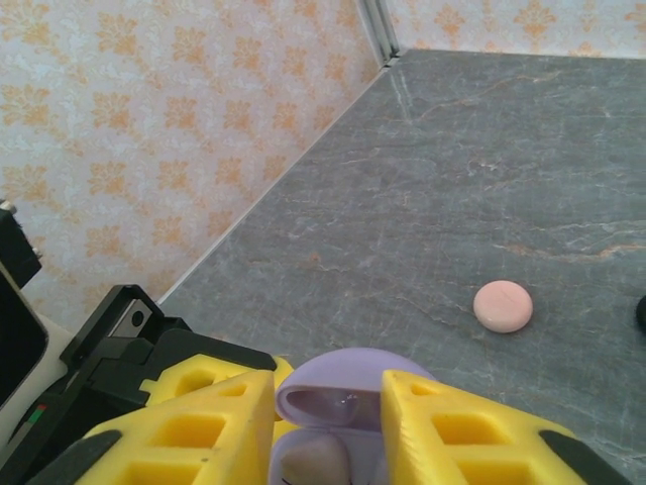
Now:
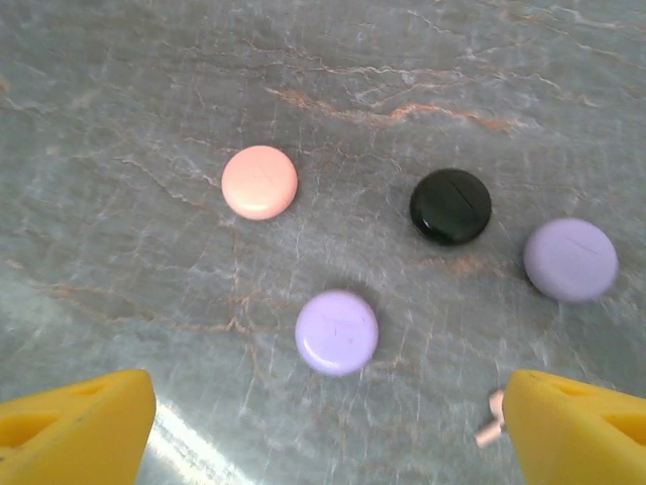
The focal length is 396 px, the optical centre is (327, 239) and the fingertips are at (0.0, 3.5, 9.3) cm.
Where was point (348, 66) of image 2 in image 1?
[555, 225]
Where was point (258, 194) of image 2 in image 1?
[505, 312]
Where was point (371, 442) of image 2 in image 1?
out of view
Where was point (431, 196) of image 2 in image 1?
out of view
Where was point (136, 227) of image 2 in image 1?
[409, 341]
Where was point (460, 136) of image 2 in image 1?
out of view
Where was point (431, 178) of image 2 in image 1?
out of view
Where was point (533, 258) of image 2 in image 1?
out of view
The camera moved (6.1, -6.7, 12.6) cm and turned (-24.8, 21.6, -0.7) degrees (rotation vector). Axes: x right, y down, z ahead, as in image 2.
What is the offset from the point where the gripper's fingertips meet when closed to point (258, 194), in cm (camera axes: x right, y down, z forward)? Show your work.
In image 1: (505, 312)
Lens distortion: small
Without the rotation = (505, 312) rotated by (24.8, -21.6, 0.7) degrees = (345, 138)
Parallax in x = 345 − 258 = 87 px
Pixels from centre = 345 − 327 = 18 px
Depth = (focal length × move right − pixels from centre × move ahead) ÷ parallax = (396 × 6.1 − 18 × 12.6) ÷ 87 = (2415.6 − 226.8) ÷ 87 = 2188.8 ÷ 87 = 25.2 cm
Right of the camera = (x − centre x) × depth ÷ focal length = (258 − 327) × 25.2 ÷ 396 = -4.4 cm
Down from the camera = (y − centre y) × depth ÷ focal length = (194 − 239) × 25.2 ÷ 396 = -2.9 cm
From the fingertips = (right, down, depth) − fingertips = (-4.4, -2.9, 25.2) − (0.0, 3.5, 9.3) = (-4.4, -6.4, 15.9) cm
Would the fingertips close on that exact spot? no
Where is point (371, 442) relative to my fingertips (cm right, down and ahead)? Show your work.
In image 1: out of view, so can't triangulate
Estimated depth ≈ 23.1 cm
Right of the camera = (x − centre x) × depth ÷ focal length = (371 − 327) × 23.1 ÷ 396 = 2.6 cm
Down from the camera = (y − centre y) × depth ÷ focal length = (442 − 239) × 23.1 ÷ 396 = 11.8 cm
From the fingertips = (right, down, depth) − fingertips = (2.6, 11.8, 23.1) − (0.0, 3.5, 9.3) = (2.6, 8.3, 13.8) cm
Would the fingertips close on that exact spot? no
